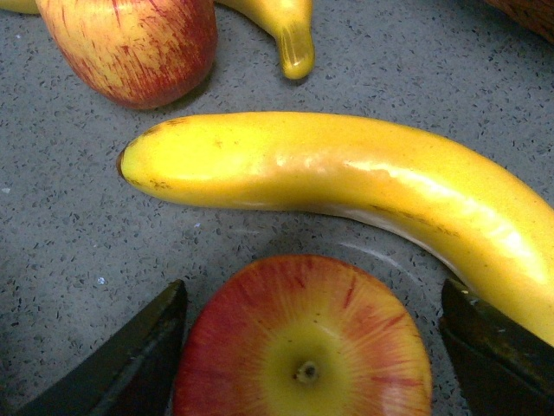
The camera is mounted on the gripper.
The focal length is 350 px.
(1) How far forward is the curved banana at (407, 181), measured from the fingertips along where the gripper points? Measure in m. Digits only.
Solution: 0.030
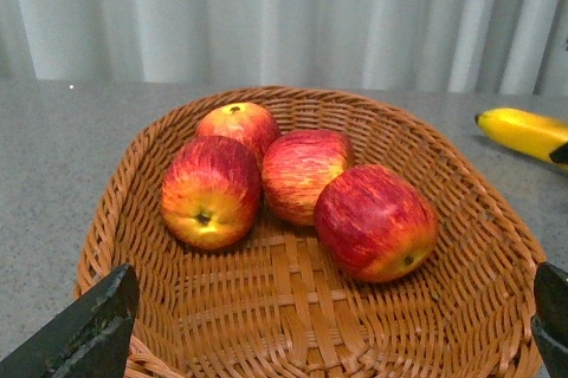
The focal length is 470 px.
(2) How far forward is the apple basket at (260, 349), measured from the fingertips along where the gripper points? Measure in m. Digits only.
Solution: 0.093
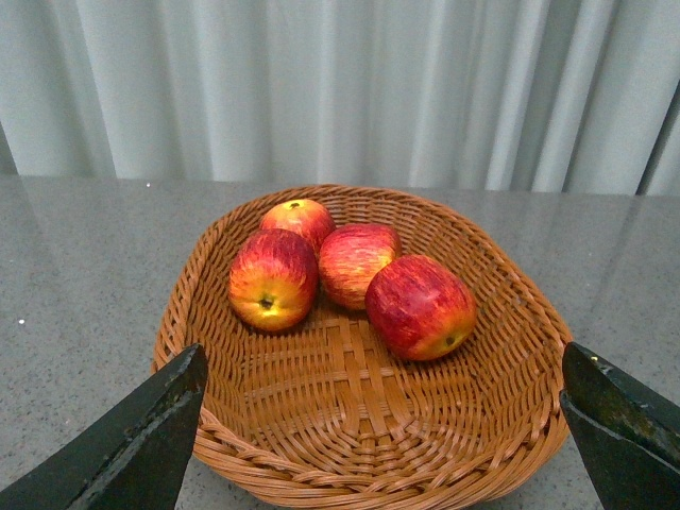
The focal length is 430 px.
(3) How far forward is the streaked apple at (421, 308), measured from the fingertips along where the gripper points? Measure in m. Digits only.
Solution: 0.137
